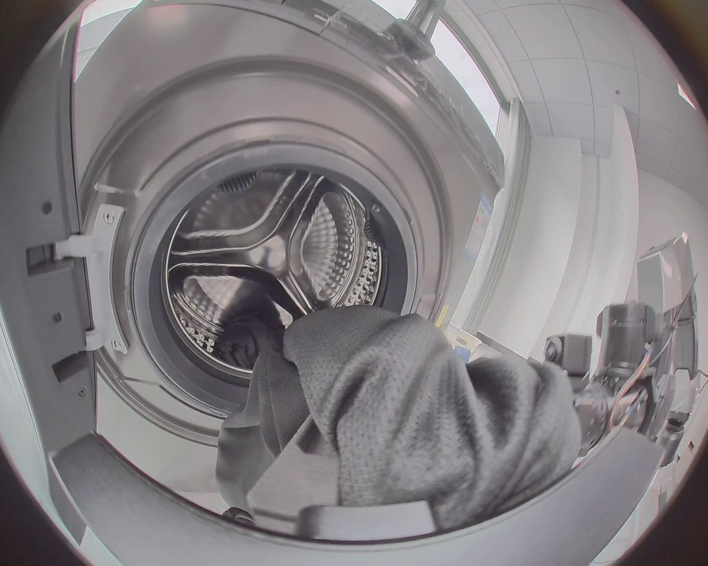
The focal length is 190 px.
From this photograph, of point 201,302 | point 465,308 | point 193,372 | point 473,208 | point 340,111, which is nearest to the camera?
point 340,111

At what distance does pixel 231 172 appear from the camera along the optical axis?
114 mm

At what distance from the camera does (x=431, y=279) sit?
27.8 centimetres

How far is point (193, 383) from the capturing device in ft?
0.519

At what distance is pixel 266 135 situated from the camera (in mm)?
119

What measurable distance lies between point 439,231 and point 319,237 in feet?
1.003

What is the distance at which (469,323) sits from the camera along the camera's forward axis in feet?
5.462

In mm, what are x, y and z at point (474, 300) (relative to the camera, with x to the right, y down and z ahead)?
(1063, 155, 1554)

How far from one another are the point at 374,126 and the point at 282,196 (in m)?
0.298

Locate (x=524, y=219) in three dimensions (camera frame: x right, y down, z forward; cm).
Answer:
(183.1, -68.3, 160.6)

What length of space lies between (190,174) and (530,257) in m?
2.429

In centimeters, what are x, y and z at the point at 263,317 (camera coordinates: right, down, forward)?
(-20.7, 7.9, 40.5)

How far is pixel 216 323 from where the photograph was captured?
373 millimetres

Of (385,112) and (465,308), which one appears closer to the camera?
(385,112)

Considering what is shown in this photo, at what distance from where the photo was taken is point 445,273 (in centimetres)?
28.6

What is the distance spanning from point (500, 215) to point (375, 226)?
1.793 meters

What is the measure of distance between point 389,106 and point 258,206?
0.332 meters

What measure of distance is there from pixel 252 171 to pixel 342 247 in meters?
0.391

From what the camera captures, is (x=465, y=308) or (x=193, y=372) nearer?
(x=193, y=372)

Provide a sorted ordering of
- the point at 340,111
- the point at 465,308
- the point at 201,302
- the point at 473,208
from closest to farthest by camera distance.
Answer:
the point at 340,111, the point at 473,208, the point at 201,302, the point at 465,308

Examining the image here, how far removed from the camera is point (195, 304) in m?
0.351

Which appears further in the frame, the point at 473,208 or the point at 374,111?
the point at 473,208

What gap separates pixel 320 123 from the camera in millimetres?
134
